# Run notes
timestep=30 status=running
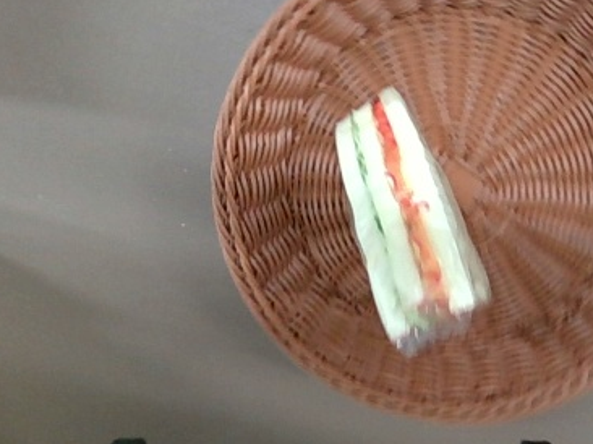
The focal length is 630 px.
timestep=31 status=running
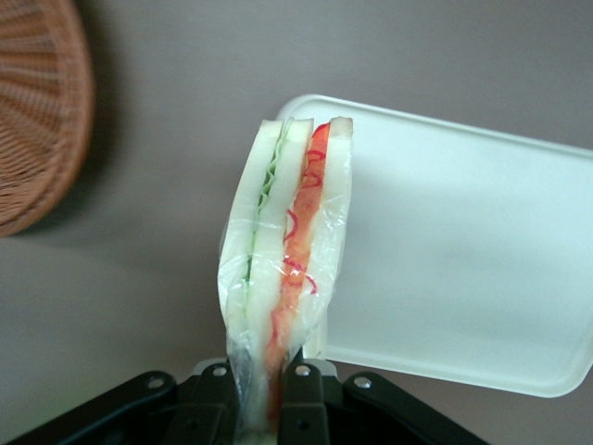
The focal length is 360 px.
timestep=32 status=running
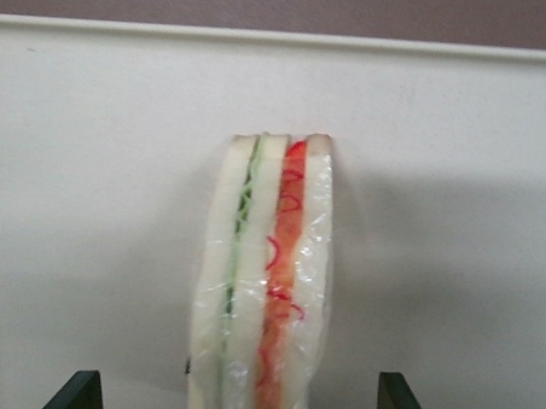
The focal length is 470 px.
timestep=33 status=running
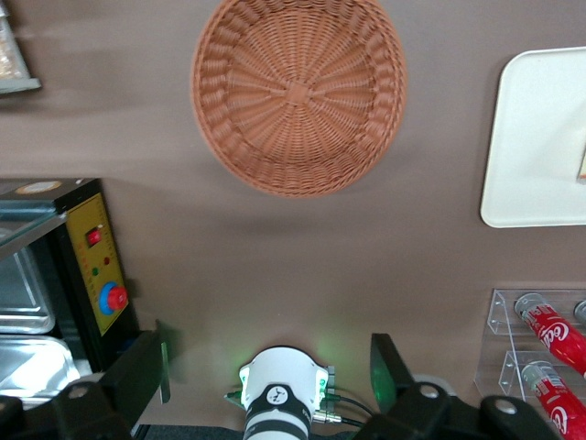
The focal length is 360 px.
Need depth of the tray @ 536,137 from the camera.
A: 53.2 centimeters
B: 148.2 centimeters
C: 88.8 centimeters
A
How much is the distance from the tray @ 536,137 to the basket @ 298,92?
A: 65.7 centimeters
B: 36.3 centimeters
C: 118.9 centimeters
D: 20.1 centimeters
B
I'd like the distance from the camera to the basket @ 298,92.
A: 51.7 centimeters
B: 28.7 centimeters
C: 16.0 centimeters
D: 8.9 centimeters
A
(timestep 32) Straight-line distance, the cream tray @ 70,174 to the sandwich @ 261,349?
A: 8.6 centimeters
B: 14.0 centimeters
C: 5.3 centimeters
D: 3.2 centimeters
B
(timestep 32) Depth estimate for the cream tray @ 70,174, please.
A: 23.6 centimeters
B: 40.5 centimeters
A
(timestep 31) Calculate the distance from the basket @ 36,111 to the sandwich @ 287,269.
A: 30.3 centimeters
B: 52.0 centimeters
A
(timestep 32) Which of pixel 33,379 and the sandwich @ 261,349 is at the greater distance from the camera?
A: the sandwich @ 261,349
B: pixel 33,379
B
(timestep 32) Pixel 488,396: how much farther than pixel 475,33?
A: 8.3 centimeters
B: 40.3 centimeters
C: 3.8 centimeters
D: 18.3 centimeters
C
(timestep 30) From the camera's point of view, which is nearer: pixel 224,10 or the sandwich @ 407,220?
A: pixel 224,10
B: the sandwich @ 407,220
B
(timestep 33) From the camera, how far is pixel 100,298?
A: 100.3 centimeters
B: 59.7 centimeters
B
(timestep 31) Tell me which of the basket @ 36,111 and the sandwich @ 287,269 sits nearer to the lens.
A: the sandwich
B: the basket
A
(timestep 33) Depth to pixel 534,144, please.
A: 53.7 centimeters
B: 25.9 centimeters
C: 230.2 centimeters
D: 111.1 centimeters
A
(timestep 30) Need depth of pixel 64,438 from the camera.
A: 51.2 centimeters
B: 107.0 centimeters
A
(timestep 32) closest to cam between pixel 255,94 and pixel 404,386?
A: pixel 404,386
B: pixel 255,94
A
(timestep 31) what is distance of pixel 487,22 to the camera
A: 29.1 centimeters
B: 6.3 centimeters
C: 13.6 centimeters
A
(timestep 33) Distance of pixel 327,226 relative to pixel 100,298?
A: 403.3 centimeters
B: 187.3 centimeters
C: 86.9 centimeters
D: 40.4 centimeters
D
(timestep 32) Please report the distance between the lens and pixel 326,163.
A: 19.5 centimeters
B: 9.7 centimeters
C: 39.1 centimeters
A
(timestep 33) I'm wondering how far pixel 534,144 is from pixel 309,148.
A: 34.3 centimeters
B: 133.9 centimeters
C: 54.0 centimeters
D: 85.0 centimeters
A
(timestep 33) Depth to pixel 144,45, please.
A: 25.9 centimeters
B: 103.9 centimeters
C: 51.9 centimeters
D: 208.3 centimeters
C
